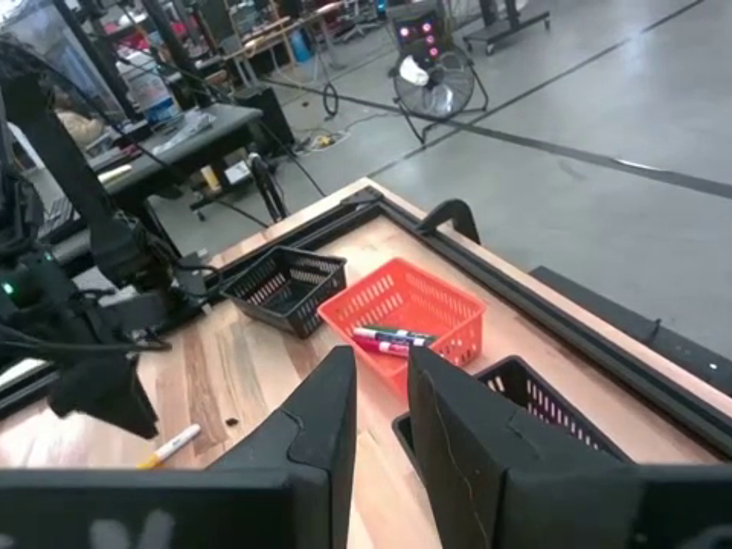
Comparing the surface at (656,307) and the surface at (313,209), the more distant object is the surface at (656,307).
Comparing the surface at (659,249) and the surface at (545,67), the more distant object is the surface at (545,67).
Comparing the surface at (208,356) and the surface at (374,441), the more distant object is the surface at (208,356).
The real-world distance between the surface at (656,307) and the surface at (374,441) is approximately 1.5 m.
The distance between the camera and the surface at (485,101) comes out to 3.6 m.
The vector from the surface at (545,67) to the surface at (485,101) has a length of 0.6 m.
